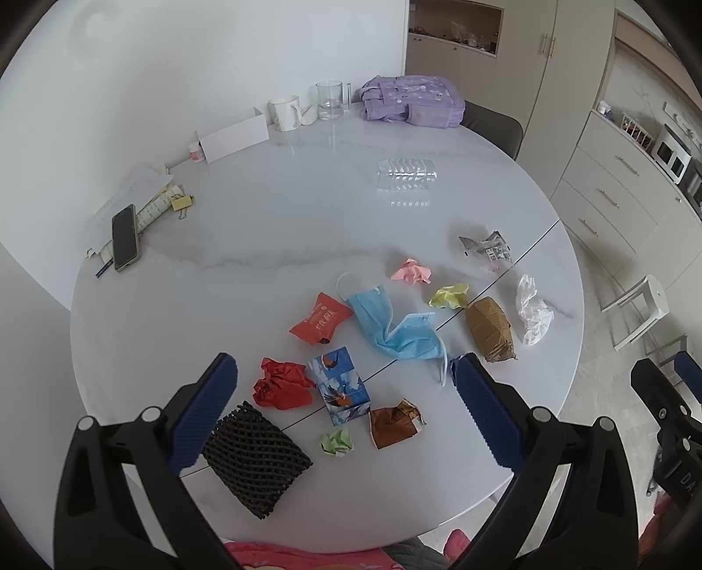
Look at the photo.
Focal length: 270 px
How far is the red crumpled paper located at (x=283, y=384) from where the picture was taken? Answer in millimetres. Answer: 296 mm or so.
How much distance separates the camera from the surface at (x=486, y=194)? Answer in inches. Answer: Maybe 21.2 in.
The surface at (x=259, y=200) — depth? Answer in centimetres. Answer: Estimated at 52.2 cm.
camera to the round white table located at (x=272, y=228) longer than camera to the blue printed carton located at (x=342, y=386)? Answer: Yes.
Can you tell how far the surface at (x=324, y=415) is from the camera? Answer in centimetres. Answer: About 30.8 cm from the camera.
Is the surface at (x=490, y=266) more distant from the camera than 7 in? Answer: Yes.
